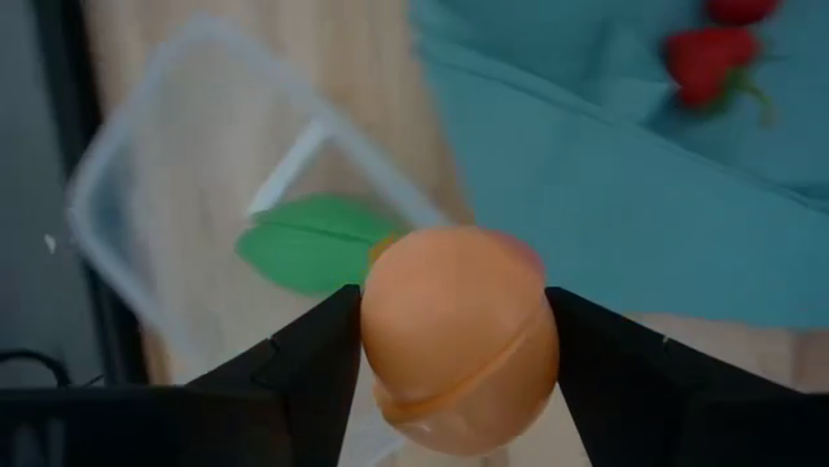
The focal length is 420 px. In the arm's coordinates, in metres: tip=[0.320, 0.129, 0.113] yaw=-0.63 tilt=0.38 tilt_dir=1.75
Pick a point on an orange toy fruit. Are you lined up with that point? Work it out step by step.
Orange toy fruit: pixel (456, 340)
Going straight down, the gripper lands at: (456, 311)
Gap right in the image ≈ 0.005 m
Gap up in the image ≈ 0.001 m
Image right, in the arm's axes = (cos(yaw), sin(yaw)) = (cos(-0.63), sin(-0.63)) = (0.808, -0.589)
Image up, in the arm's axes = (-sin(yaw), cos(yaw)) = (0.589, 0.808)
Move = gap right × image right + gap up × image up = 0.005 × (0.808, -0.589) + 0.001 × (0.589, 0.808) = (0.005, -0.002) m
Goal = tip + move = (0.320, 0.129) + (0.005, -0.002) = (0.325, 0.127) m
Length of the move = √(0.005² + (-0.002)²) = 0.005 m
Lined up (within 0.02 m)? 0.005 < 0.02, so yes
